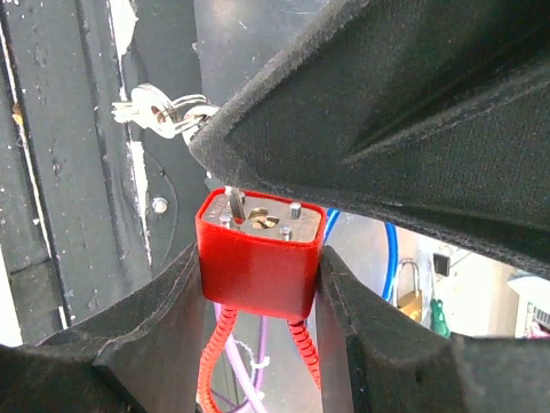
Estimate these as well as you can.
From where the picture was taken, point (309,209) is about 12 centimeters away.
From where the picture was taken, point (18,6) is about 25 centimeters away.
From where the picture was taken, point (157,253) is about 34 centimeters away.
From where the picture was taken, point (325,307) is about 10 centimeters away.
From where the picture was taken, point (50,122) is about 27 centimeters away.
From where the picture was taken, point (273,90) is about 8 centimeters away.
